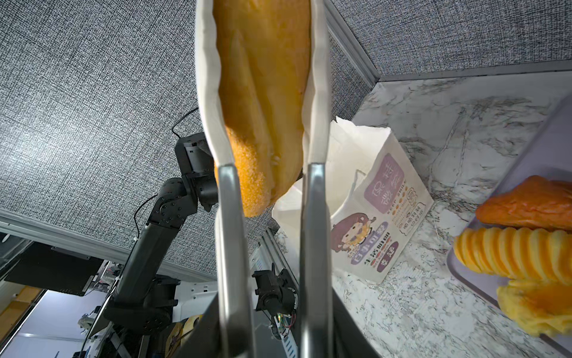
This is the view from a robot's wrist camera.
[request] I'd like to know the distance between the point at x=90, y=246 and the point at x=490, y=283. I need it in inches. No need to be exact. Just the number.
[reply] 39
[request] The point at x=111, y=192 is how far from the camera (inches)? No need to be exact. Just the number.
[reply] 25
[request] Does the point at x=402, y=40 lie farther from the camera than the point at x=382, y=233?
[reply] Yes
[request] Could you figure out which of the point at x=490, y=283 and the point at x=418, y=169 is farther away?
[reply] point at x=418, y=169
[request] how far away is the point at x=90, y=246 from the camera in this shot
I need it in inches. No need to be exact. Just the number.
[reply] 25
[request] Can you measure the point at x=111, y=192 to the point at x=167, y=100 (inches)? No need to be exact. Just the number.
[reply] 13
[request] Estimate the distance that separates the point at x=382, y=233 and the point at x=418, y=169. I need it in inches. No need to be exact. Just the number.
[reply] 10
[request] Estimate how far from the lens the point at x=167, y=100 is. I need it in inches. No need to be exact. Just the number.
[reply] 24
